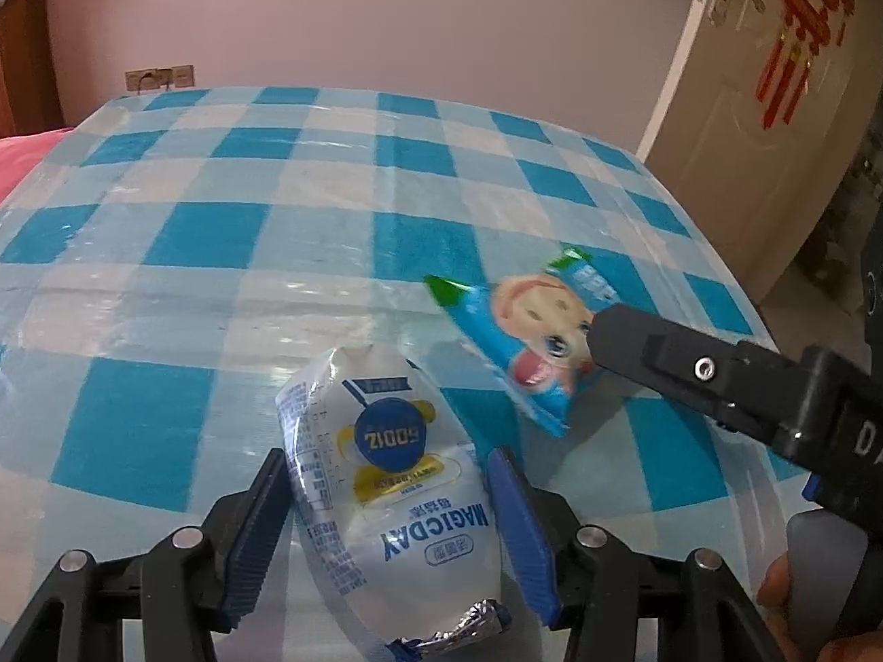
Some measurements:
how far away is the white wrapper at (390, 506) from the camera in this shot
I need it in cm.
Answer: 10.1
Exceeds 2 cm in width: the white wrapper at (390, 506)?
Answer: yes
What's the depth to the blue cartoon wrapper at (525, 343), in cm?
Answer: 13.7
